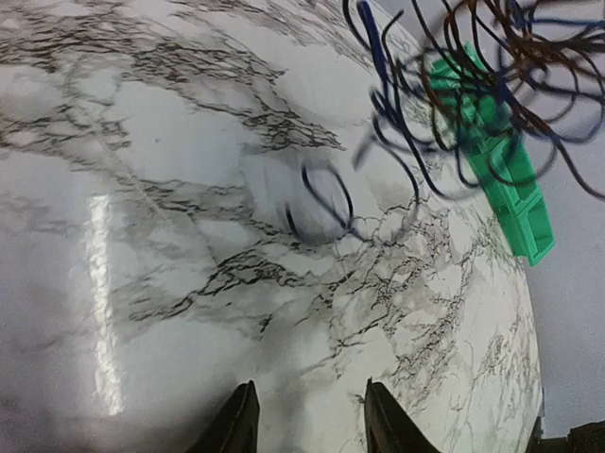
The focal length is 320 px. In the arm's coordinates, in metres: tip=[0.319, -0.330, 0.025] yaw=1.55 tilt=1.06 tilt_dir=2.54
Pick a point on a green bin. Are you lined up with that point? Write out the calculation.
Green bin: pixel (506, 184)
Where the gripper would land, going straight down: (276, 393)
Gap right in the image ≈ 0.377 m
Gap up in the image ≈ 0.228 m
Image right, in the arm's axes = (cos(yaw), sin(yaw)) = (cos(1.55), sin(1.55)) = (0.021, 1.000)
Image up, in the arm's axes = (-sin(yaw), cos(yaw)) = (-1.000, 0.021)
Move = gap right · image right + gap up · image up = 0.377 · (0.021, 1.000) + 0.228 · (-1.000, 0.021) = (-0.220, 0.382) m
New position = tip + move = (0.319, -0.330) + (-0.220, 0.382) = (0.099, 0.052) m
Length of the move = √((-0.220)² + 0.382²) = 0.441 m
Lined up (within 0.02 m)? 0.441 ≥ 0.02, so no
